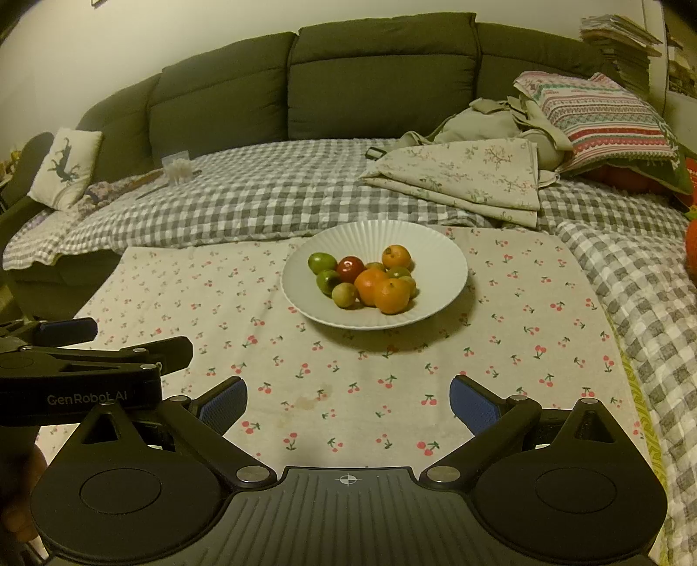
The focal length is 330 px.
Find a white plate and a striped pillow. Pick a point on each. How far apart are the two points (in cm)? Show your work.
White plate: pixel (439, 274), depth: about 36.7 cm
Striped pillow: pixel (596, 119), depth: about 42.4 cm
Gap in the image plane: about 50.5 cm
Depth gap = 42.4 - 36.7 = 5.7 cm
Distance = sqrt(gap in the image plane^2 + depth gap^2) = sqrt(50.5^2 + 5.7^2) = 50.8 cm
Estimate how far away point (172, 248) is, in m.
0.554
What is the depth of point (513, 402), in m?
0.089
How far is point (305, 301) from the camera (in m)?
0.347
